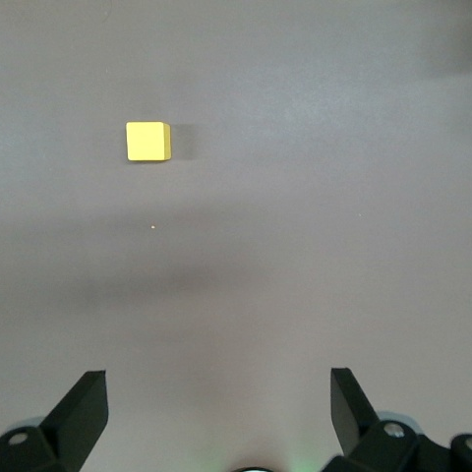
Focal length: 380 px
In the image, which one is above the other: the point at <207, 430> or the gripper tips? The gripper tips
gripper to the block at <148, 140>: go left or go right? Left
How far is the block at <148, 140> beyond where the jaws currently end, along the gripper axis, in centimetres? 34.6 cm
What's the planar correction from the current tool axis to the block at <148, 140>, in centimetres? Left by 10.9 cm, then up by 14.6 cm
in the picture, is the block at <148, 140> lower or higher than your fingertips Higher
